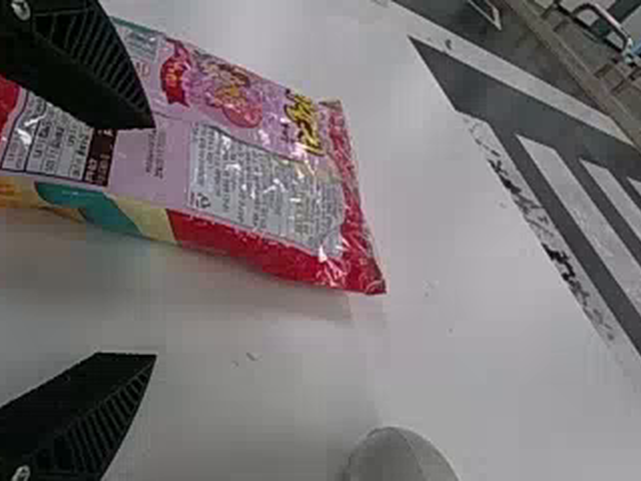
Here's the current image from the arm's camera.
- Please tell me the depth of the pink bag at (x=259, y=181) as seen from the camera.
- 25 centimeters, roughly.
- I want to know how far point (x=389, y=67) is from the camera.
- I'd estimate 56 centimeters.
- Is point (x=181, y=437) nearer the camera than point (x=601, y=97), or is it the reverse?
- Should be point (x=181, y=437).
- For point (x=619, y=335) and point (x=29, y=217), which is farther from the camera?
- That would be point (x=619, y=335).
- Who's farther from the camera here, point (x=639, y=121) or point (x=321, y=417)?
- The more distant is point (x=639, y=121).
